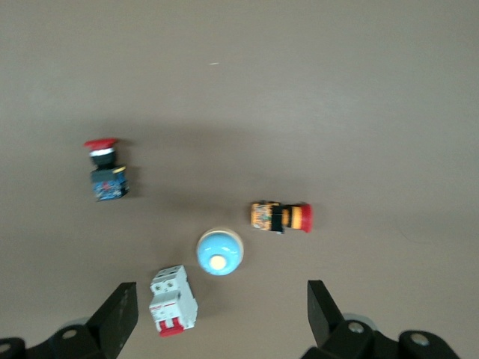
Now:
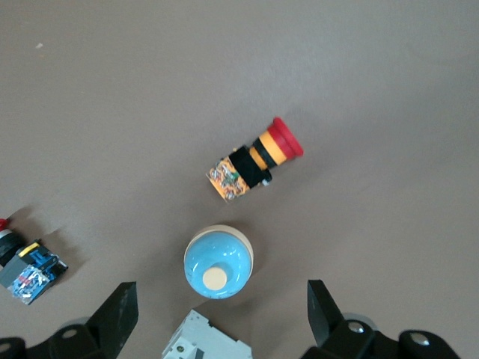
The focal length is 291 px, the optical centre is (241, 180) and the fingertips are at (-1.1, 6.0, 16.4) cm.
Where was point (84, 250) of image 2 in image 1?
[145, 189]
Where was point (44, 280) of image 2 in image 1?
[116, 194]
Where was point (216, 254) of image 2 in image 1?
[226, 250]
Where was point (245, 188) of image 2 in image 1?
[267, 228]
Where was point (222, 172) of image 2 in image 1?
[263, 212]
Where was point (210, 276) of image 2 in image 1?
[216, 260]
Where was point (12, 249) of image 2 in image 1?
[110, 163]
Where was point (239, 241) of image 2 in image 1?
[239, 249]
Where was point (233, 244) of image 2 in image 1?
[238, 250]
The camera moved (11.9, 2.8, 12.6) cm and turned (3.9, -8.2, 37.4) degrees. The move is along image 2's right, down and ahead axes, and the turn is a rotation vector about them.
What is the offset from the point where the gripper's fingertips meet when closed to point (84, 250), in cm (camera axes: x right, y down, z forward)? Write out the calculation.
In image 1: (145, 189)
Lens distortion: small
With the camera's turn undone = (145, 189) rotated by (-3.9, 8.2, -37.4) degrees = (216, 249)
Parallax in x = 216 − 84 = 132 px
Pixels from centre = 216 − 241 = -25 px
Depth = (focal length × move right − pixels from centre × move ahead) / parallax = (291 × 11.9 − (-25) × 12.6) / 132 = (3462.9 − (-315)) / 132 = 3777.9 / 132 = 28.6 cm
Right of the camera ≈ -15.6 cm
Down from the camera ≈ 7.0 cm
Offset = (right, down, depth) − fingertips = (-15.6, 7.0, 28.6) − (-1.1, 6.0, 16.4) = (-14.5, 1.0, 12.2) cm
Between the fingers? no
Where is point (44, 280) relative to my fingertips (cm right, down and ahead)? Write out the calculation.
In image 1: (116, 194)
Lens distortion: small
With the camera's turn undone = (116, 194) rotated by (-3.9, 8.2, -37.4) degrees = (197, 270)
Parallax in x = 197 − 44 = 153 px
Pixels from centre = 197 − 241 = -44 px
Depth = (focal length × move right − pixels from centre × move ahead) / parallax = (291 × 11.9 − (-44) × 12.6) / 153 = (3462.9 − (-554.4)) / 153 = 4017.3 / 153 = 26.3 cm
Right of the camera ≈ -18.1 cm
Down from the camera ≈ 9.2 cm
Offset = (right, down, depth) − fingertips = (-18.1, 9.2, 26.3) − (-1.1, 6.0, 16.4) = (-17.0, 3.2, 9.9) cm
Between the fingers? no
